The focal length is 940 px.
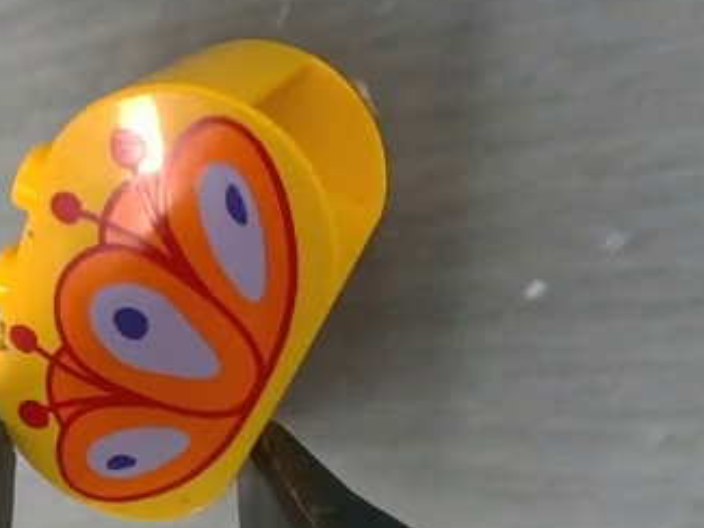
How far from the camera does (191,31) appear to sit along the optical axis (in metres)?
0.13

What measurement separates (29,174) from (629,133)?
75 millimetres

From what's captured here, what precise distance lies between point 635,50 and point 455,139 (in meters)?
0.02

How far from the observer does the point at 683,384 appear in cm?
13.9

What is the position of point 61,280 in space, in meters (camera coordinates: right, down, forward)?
(-0.036, 0.002, 0.113)

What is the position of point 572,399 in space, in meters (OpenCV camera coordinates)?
(0.030, 0.020, 0.142)

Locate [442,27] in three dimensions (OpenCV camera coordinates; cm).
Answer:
(1.1, -3.0, 12.8)

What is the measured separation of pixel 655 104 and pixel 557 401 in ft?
0.14

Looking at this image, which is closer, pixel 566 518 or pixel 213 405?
pixel 213 405

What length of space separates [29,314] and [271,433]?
39mm

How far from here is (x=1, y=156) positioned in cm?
14.6

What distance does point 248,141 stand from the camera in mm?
107

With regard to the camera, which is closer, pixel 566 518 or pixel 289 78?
pixel 289 78

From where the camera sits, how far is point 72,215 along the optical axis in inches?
4.37

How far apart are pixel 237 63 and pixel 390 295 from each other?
4.2cm

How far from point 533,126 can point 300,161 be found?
0.04 meters

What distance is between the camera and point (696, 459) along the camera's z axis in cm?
14.2

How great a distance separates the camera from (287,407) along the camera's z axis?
153 millimetres

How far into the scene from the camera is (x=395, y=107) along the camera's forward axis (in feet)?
0.43

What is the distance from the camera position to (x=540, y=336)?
140 millimetres
